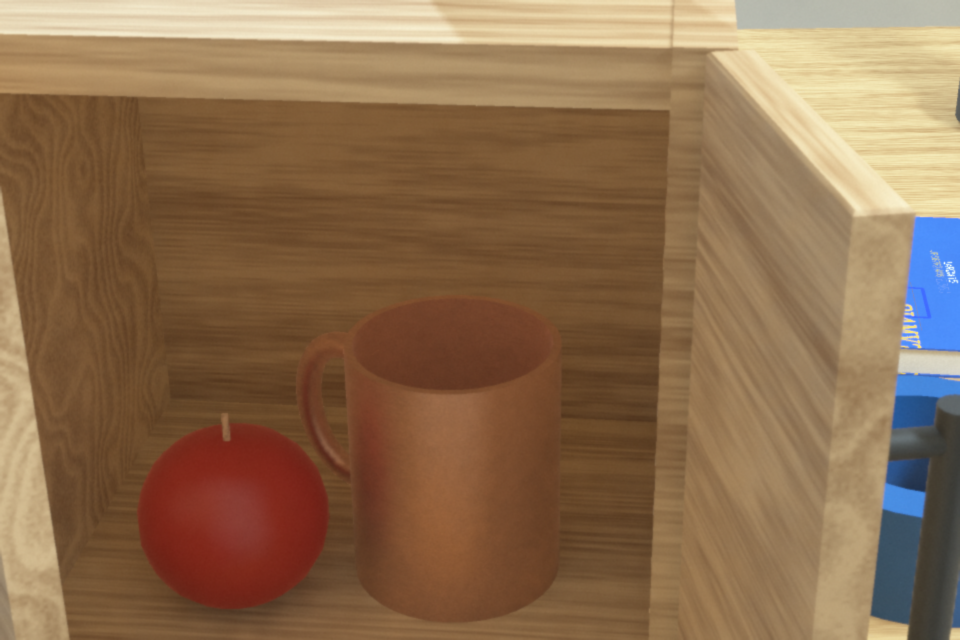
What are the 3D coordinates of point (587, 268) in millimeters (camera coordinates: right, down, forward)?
(45, -22, 690)

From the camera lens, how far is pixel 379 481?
576 millimetres

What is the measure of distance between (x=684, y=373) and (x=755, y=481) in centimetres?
6.9

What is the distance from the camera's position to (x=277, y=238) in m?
0.700

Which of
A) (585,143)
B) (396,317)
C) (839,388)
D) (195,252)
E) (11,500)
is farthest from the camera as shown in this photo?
(195,252)

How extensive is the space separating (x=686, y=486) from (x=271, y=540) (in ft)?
0.497

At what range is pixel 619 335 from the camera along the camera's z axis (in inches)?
27.64

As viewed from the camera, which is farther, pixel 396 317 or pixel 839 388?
pixel 396 317

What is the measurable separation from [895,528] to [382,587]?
7.44 inches

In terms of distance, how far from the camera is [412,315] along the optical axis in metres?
0.615

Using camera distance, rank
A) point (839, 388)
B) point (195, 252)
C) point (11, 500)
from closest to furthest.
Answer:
point (839, 388) → point (11, 500) → point (195, 252)

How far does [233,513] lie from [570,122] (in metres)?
0.214

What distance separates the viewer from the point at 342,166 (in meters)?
0.682

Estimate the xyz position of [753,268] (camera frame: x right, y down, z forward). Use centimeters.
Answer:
(7.0, -1.3, 42.0)

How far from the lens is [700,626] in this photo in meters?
0.505

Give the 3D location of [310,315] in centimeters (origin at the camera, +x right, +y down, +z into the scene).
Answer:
(-7.4, -0.2, 71.5)

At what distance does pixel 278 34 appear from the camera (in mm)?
469

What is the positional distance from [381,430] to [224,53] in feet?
0.510

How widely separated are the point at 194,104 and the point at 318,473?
17.6cm

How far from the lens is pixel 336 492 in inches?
26.40

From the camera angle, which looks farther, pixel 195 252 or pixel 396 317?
pixel 195 252

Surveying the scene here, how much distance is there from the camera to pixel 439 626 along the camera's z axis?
58.9 centimetres
